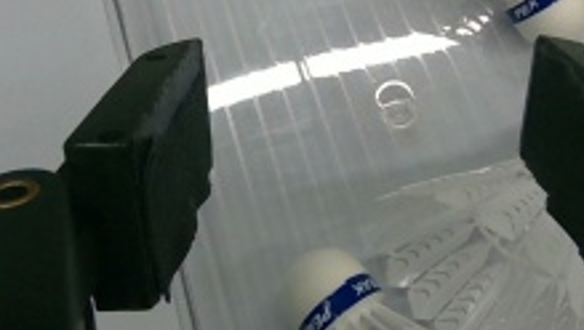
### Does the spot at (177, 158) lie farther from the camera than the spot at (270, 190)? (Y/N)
N.

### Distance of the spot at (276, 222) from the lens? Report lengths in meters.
Around 0.192 meters.

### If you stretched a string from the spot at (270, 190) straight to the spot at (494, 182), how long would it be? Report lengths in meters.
Around 0.077 meters.

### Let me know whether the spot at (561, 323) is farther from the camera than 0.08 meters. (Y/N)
Y.

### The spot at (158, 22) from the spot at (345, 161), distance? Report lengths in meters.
Around 0.085 meters.

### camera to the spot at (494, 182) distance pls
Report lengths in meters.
Around 0.196 meters.

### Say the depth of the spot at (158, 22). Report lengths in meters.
Around 0.211 meters.

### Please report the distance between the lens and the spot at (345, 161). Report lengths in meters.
Around 0.198 meters.

